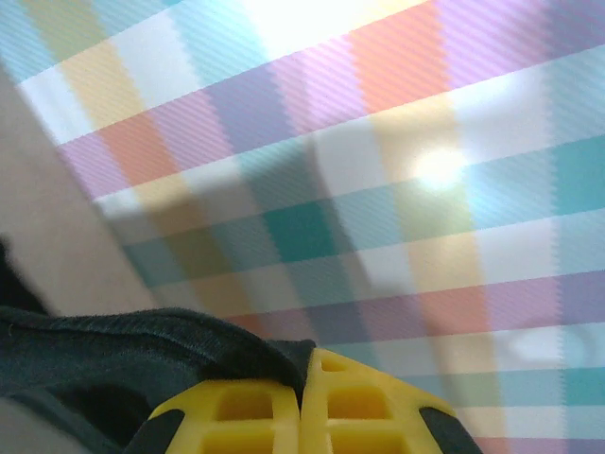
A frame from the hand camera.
- From this vantage point, how far off is pixel (544, 266)? Measure in cm. No need to be exact. Number only.
= 46
- What is the Euclidean distance between pixel (544, 266) and pixel (243, 394)? Measure in cm. No need to be exact. Number only.
= 51
- the camera and pixel (202, 20) less than 100 cm apart? (yes/no)
= Yes.
- Work out which of pixel (243, 394) and pixel (344, 341) is closer to the camera.
= pixel (243, 394)
